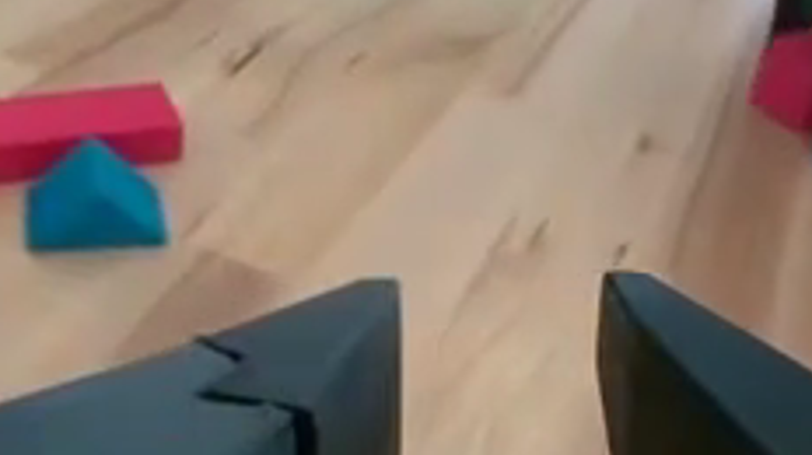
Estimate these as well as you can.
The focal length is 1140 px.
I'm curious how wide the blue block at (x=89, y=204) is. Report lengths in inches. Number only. 1.5
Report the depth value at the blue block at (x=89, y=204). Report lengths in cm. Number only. 33.2
